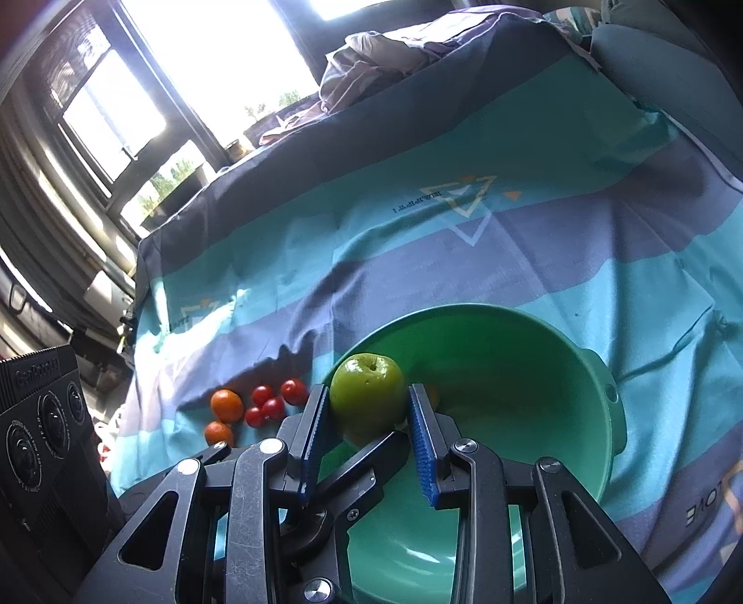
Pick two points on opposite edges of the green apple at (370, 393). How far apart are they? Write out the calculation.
Real span ≈ 3.1 cm
Edge pixels: (333, 412), (404, 377)
Span in the image = √((404 - 333)² + (412 - 377)²) = 79 px
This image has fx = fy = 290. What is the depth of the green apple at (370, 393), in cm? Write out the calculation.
Distance from the camera = focal length × real span / span in the image = 290 × 3.1 / 79 = 11.4 cm
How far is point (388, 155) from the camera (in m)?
0.491
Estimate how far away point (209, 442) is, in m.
0.291
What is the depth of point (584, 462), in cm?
12.3
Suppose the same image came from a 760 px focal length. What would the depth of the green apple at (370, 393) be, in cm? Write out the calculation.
Distance from the camera = focal length × real span / span in the image = 760 × 3.1 / 79 = 29.8 cm
